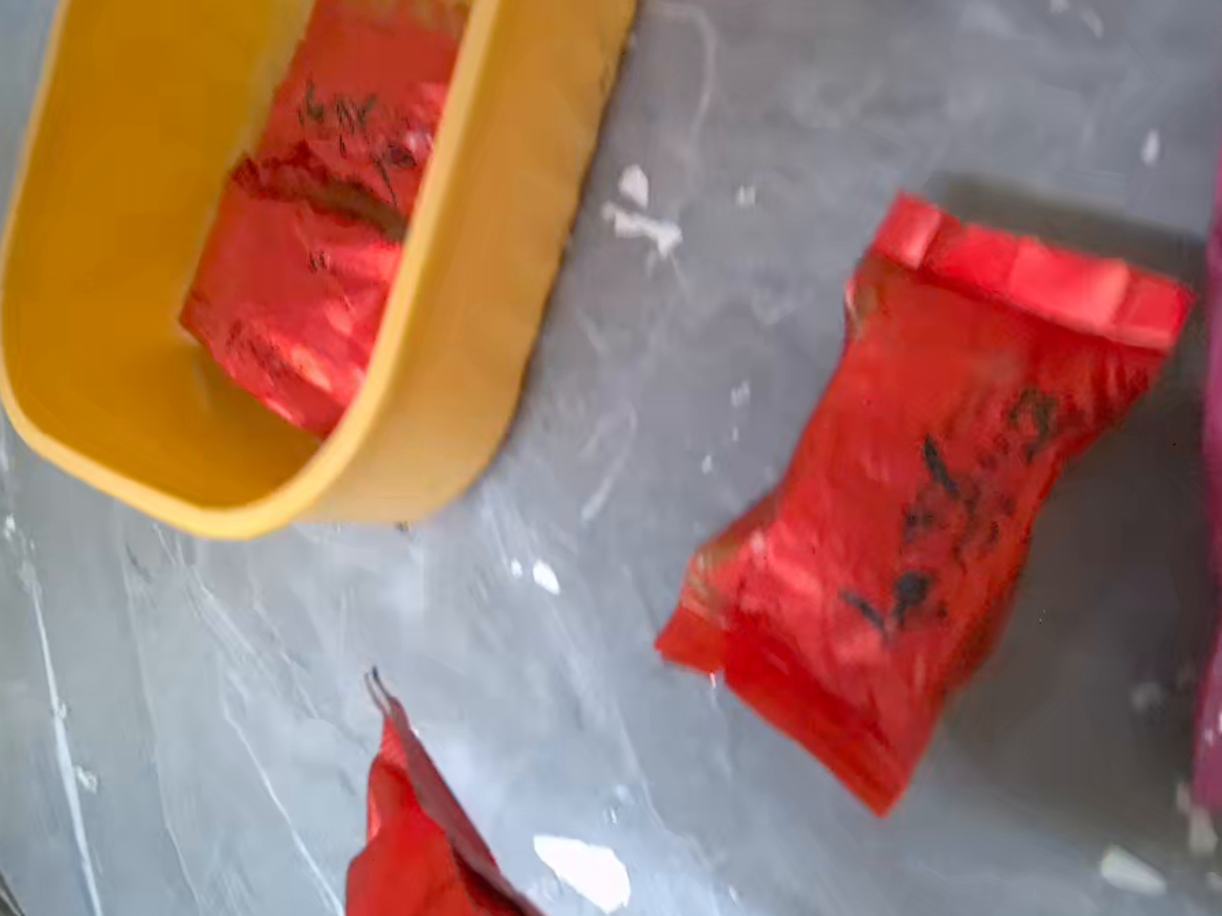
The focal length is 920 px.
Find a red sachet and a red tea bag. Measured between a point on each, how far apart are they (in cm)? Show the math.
Red sachet: at (1010, 339), depth ~ 16.2 cm
Red tea bag: at (296, 270), depth ~ 25.9 cm
Offset in the image plane ~ 15.1 cm
Depth offset = 25.9 - 16.2 = 9.7 cm
Straight-line distance = sqrt(offset in the image plane**2 + depth offset**2) = sqrt(15.1**2 + 9.7**2) = 17.9 cm
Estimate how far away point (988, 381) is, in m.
0.159
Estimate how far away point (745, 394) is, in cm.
21.4
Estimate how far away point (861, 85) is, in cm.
20.7
